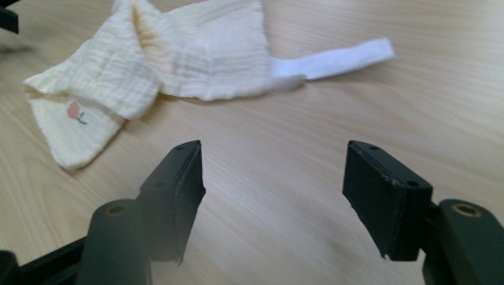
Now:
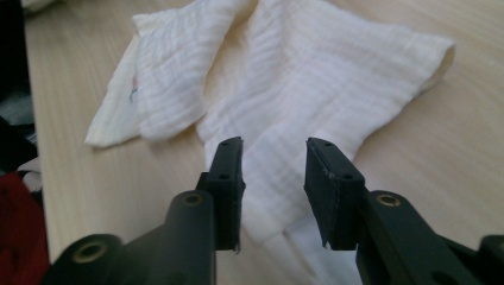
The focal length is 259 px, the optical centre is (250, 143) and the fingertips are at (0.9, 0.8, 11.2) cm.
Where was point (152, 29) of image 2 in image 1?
[54, 81]
